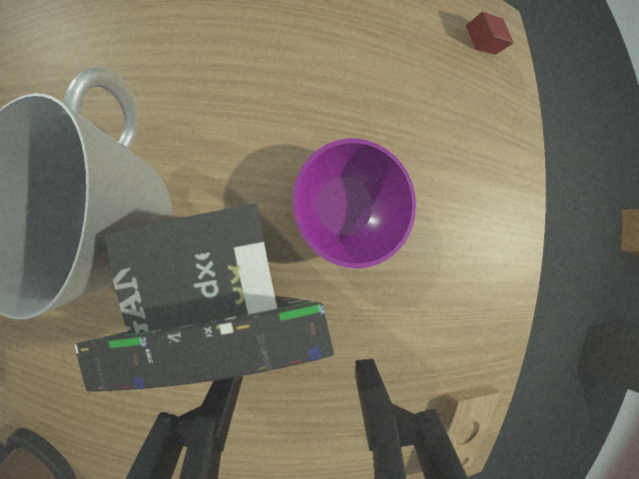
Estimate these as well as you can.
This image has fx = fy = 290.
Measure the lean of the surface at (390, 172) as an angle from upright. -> 19°
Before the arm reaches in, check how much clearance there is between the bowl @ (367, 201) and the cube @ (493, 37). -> 189 millimeters
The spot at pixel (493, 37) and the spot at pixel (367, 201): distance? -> 218 millimeters
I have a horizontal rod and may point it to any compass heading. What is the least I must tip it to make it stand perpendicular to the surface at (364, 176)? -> 46°
